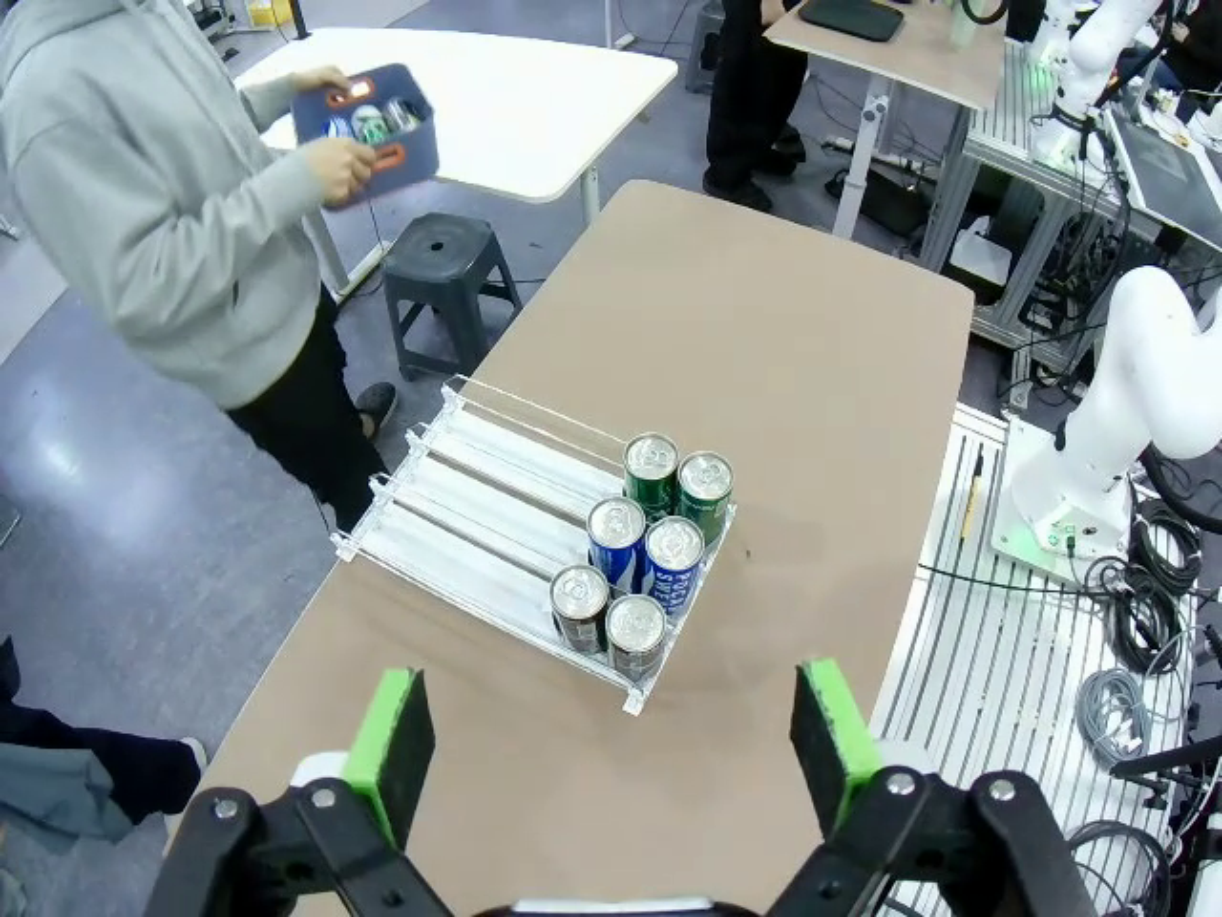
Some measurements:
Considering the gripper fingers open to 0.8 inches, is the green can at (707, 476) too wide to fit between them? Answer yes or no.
yes
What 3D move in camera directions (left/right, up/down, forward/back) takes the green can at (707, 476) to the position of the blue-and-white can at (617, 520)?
left 3.2 inches, down 1.5 inches, back 0.8 inches
